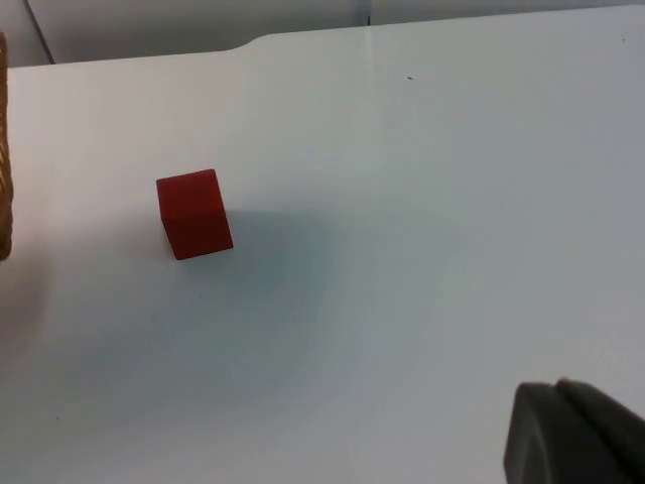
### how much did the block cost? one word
Unknown

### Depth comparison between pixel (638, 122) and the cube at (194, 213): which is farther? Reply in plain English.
Pixel (638, 122) is deeper.

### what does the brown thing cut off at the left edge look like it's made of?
It looks like woven wicker or a similar fiber.

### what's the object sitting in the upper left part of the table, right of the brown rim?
It's a plain red cube.

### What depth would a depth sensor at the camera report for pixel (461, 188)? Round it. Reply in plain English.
Depth: 55 centimetres.

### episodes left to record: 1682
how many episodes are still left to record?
1682 episodes left

